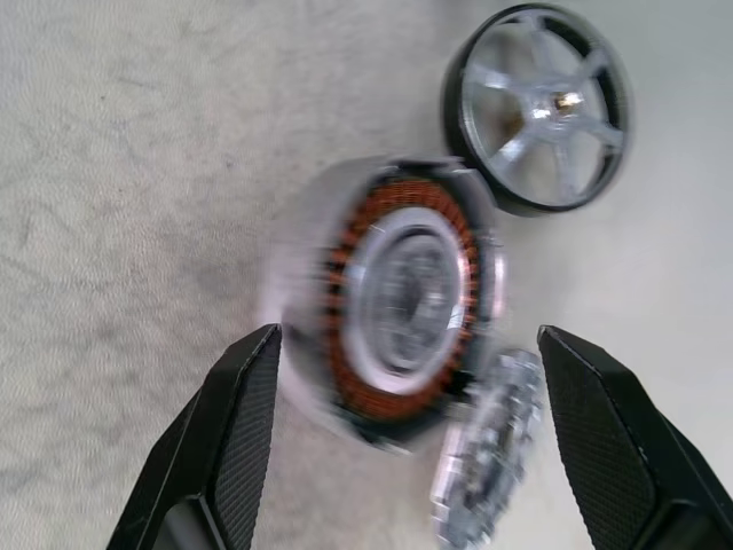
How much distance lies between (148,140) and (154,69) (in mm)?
20

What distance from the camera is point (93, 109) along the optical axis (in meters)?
0.117

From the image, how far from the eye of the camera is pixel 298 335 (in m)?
0.112

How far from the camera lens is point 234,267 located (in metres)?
0.133

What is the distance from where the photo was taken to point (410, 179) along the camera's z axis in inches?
4.69

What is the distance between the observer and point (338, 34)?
0.154 meters

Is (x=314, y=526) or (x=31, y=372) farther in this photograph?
(x=314, y=526)

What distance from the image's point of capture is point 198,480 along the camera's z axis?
0.062 meters

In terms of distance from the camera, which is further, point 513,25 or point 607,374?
point 513,25

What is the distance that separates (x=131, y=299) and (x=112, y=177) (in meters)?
0.033

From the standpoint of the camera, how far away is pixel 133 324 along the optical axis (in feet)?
0.398

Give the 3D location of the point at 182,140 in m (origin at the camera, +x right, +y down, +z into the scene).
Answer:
(-0.050, -0.038, 0.127)

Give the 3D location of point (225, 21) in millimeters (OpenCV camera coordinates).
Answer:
(-40, -76, 135)

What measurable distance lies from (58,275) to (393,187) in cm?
8.7

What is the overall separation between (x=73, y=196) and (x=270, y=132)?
2.25 inches

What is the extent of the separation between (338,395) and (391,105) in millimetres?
107

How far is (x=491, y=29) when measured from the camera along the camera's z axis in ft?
0.538

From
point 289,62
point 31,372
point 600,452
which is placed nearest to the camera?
point 600,452

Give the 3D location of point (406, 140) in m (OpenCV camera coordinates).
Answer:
(0.017, -0.050, 0.168)

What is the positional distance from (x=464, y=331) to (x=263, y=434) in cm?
7.8

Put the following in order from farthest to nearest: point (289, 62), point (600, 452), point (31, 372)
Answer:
1. point (289, 62)
2. point (31, 372)
3. point (600, 452)

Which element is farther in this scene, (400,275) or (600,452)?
(400,275)

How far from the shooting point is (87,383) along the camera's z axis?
0.380 ft
